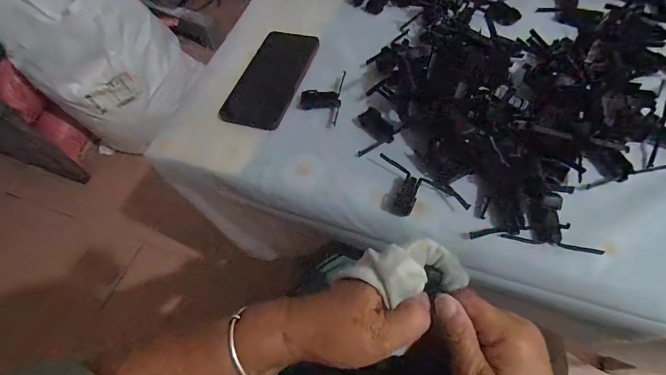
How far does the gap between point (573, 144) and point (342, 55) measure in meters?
0.29

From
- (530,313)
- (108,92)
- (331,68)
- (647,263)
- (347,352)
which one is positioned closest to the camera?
(347,352)

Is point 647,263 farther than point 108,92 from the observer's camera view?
No

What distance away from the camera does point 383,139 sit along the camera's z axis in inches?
15.73

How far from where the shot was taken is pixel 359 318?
0.23 m

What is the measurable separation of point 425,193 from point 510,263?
102mm

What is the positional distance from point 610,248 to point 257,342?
0.32m

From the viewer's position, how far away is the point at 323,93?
43.0 centimetres

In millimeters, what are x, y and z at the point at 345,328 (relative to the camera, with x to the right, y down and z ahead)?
(8, 92, 229)

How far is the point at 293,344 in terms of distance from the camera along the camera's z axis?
0.24 metres

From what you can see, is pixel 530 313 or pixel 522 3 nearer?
pixel 530 313

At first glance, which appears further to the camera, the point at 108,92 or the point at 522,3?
the point at 108,92

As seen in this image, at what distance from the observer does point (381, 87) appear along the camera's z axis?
0.42 meters

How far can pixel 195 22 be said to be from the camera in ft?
4.72

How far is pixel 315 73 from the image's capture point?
1.514ft

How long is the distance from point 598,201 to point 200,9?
154.3 centimetres

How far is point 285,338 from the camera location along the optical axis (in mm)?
236

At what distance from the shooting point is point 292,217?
37.0 centimetres

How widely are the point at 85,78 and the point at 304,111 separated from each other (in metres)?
0.67

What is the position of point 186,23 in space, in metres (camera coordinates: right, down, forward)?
(-0.583, -0.650, 1.403)

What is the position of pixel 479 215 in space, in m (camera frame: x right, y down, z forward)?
(0.144, 0.028, 0.348)

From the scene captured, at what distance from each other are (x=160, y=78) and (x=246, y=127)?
675mm

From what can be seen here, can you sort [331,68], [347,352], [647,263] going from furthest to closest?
[331,68]
[647,263]
[347,352]
